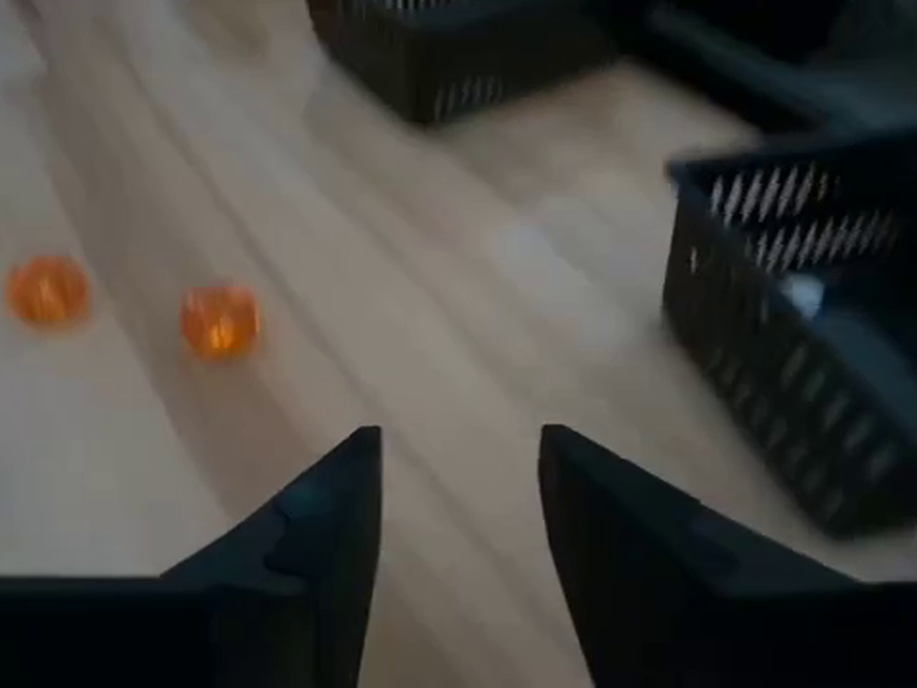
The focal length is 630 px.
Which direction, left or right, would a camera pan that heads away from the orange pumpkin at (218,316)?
Right.
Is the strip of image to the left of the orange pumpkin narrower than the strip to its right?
Yes.
